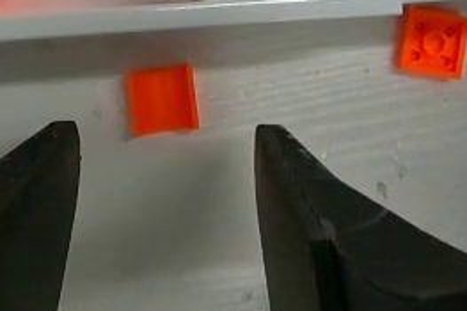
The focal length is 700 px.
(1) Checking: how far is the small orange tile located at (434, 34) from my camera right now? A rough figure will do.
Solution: 0.17 m
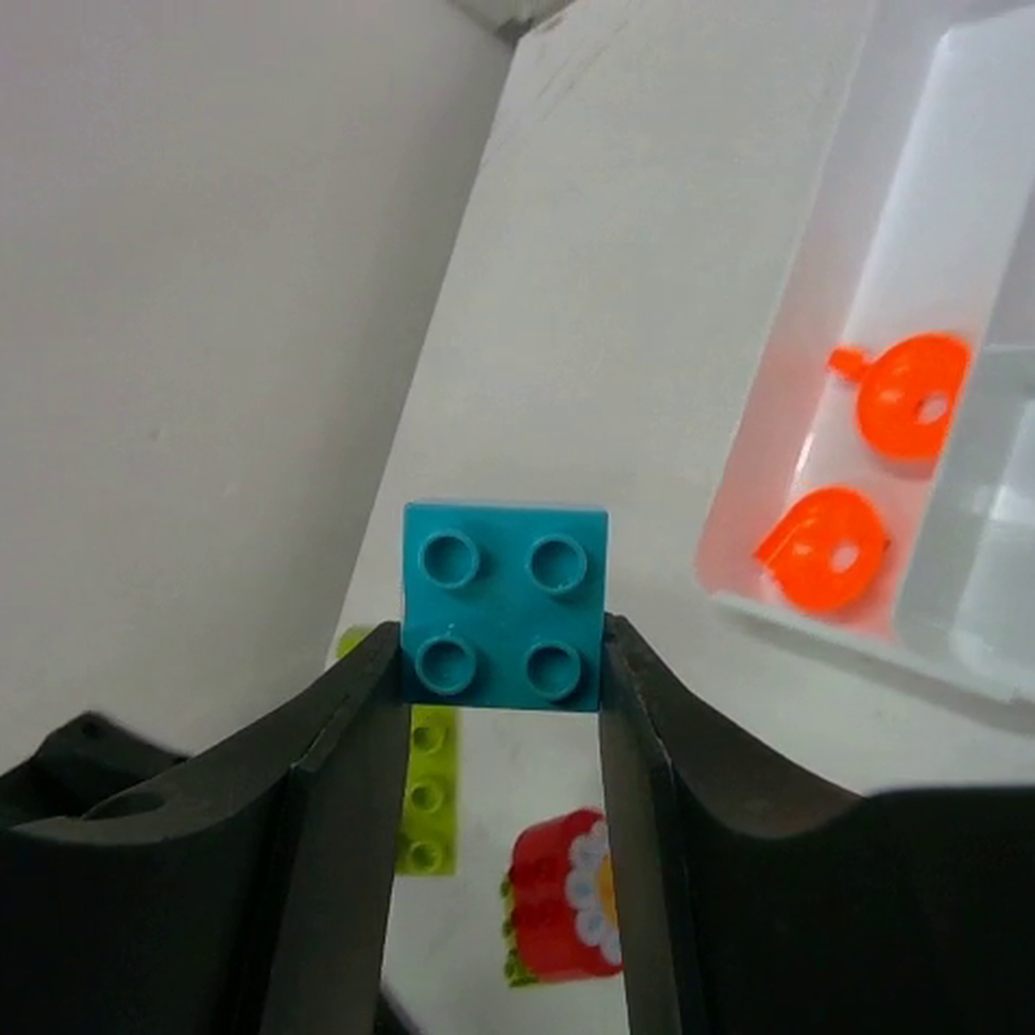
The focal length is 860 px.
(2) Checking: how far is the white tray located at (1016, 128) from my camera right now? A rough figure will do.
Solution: 0.32 m
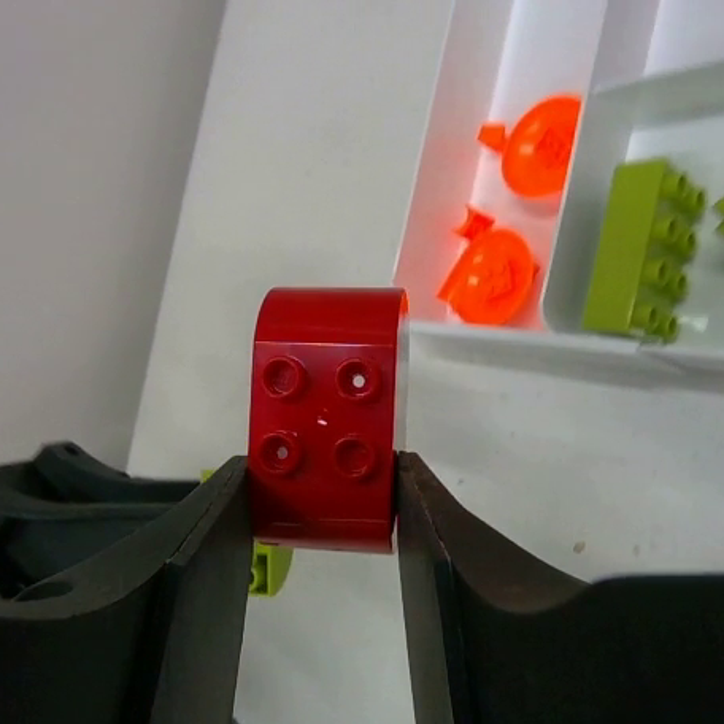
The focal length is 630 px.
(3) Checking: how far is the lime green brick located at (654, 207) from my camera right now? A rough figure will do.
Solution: 0.22 m
